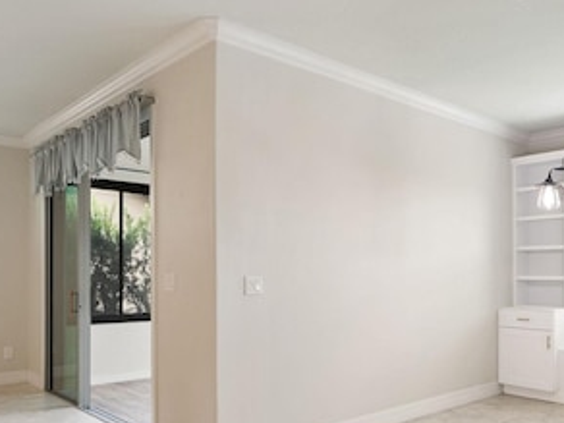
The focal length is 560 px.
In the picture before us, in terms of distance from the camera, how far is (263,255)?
3.77 meters

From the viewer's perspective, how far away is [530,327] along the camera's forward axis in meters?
4.91

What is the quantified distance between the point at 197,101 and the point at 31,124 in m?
3.15

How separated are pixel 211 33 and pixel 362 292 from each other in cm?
202

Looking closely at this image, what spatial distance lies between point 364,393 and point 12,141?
487 cm

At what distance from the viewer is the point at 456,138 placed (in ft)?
16.7

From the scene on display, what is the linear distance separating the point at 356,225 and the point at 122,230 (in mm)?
3808

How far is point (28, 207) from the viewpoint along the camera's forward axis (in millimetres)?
6977

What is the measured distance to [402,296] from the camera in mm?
4484

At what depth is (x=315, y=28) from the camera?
3.65 metres

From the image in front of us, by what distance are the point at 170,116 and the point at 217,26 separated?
766 mm

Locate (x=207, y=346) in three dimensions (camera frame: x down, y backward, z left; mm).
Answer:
(851, -3619, 436)

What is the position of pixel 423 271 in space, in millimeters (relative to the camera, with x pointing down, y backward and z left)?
(511, -4662, -1221)

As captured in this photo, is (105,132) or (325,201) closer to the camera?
(325,201)

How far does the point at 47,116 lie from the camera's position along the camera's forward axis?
238 inches

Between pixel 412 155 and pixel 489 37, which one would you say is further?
pixel 412 155

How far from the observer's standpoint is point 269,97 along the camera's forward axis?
12.8ft

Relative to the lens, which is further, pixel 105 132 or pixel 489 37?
pixel 105 132

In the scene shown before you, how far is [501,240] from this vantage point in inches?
213

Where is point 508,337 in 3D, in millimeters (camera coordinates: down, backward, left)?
(1222, -5095, -2210)

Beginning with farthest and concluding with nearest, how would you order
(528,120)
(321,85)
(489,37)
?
(528,120), (321,85), (489,37)

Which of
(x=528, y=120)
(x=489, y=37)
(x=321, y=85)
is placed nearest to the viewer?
(x=489, y=37)

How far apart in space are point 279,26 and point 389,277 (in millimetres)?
1994
